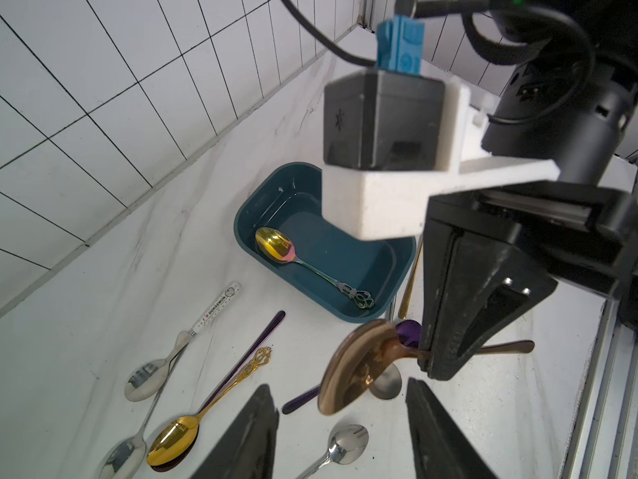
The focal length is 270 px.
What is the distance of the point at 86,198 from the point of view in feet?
1.36

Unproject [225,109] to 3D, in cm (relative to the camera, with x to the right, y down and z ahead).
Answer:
(-18.0, -23.9, 54.0)

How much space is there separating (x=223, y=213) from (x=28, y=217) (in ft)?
0.77

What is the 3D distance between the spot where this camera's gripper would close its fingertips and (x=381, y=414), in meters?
0.30

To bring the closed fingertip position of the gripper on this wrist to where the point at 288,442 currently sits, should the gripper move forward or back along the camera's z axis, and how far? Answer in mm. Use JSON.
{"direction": "forward", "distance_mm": 236}

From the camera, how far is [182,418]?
13.26 inches

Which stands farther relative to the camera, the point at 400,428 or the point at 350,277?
the point at 350,277

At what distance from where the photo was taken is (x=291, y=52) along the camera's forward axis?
1.974ft

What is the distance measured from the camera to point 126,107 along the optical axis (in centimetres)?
40.5

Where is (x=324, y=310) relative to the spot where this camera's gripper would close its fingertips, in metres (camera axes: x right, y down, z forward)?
(0.004, 0.047, 0.299)

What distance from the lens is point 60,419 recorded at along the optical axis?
349 mm

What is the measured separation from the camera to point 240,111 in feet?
1.87

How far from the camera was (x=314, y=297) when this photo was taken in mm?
357

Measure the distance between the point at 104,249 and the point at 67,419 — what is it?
216mm

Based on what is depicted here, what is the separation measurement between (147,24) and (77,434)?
1.625 feet

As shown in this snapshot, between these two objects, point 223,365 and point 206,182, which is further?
point 206,182

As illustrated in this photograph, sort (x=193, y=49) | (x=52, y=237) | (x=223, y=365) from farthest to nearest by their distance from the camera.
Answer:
(x=193, y=49)
(x=52, y=237)
(x=223, y=365)

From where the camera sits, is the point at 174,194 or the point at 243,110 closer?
the point at 174,194

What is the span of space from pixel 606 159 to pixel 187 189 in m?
0.52

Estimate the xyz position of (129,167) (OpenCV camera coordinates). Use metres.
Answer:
(-0.297, -0.107, 0.444)

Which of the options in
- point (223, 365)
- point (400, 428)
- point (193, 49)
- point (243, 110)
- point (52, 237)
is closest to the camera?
point (400, 428)

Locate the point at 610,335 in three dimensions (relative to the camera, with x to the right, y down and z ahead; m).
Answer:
(0.439, 0.135, 0.375)

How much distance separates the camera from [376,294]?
15.68 inches

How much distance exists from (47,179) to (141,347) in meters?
0.24

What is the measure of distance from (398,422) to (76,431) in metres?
0.39

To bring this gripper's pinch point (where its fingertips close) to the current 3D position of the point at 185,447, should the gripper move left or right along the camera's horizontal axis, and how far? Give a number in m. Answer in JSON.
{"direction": "left", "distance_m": 0.160}

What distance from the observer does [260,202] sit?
0.42 meters
